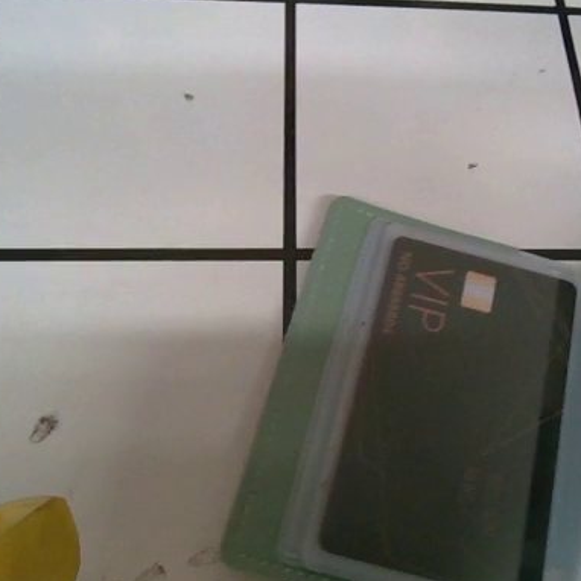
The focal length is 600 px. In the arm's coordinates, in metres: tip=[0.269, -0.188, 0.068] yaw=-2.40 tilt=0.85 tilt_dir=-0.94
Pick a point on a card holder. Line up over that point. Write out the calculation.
Card holder: pixel (273, 508)
Spot straight below the gripper: (340, 538)
Gap right in the picture ≈ -0.017 m
Gap up in the picture ≈ 0.007 m
Picture right, in the arm's axes = (cos(yaw), sin(yaw)) = (cos(-2.40), sin(-2.40)) = (-0.737, -0.675)
Picture up, in the arm's axes = (-sin(yaw), cos(yaw)) = (0.675, -0.737)
Move = gap right × picture right + gap up × picture up = -0.017 × (-0.737, -0.675) + 0.007 × (0.675, -0.737) = (0.017, 0.006) m
Goal = tip + move = (0.269, -0.188) + (0.017, 0.006) = (0.286, -0.182) m
Length of the move = √(0.017² + 0.006²) = 0.018 m
Lined up to begin with (within 0.02 m)? 0.018 < 0.02, so yes
